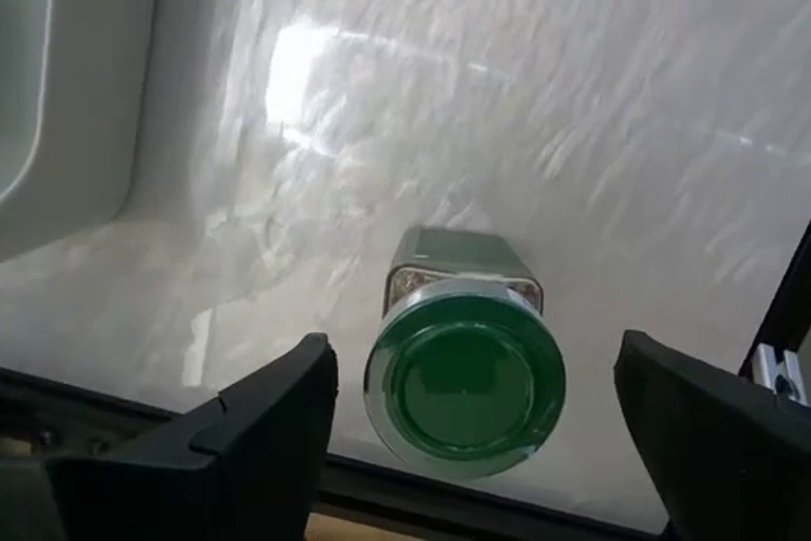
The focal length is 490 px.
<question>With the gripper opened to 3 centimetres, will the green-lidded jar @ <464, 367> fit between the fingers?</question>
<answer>no</answer>
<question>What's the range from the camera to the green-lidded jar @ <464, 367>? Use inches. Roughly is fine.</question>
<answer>roughly 5 inches</answer>
